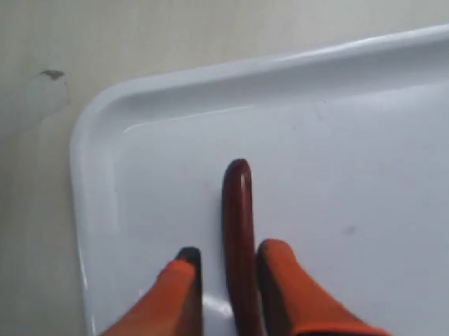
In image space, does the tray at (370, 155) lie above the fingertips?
yes
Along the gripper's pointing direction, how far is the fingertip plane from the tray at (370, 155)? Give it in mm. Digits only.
48
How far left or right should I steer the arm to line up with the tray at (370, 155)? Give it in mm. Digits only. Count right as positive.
57
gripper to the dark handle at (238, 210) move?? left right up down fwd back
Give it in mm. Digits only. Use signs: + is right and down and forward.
(3, -9, 29)
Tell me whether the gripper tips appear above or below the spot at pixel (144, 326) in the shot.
above
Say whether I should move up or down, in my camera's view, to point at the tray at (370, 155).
up
